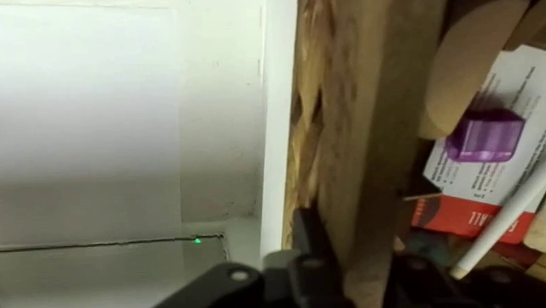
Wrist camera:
camera-to-glossy purple block near (485, 137) distance: 21 centimetres
camera depth of the white-and-red card near (544, 94): 22 centimetres
nearest pick (the surface at (3, 77), the surface at (509, 75)): the surface at (509, 75)
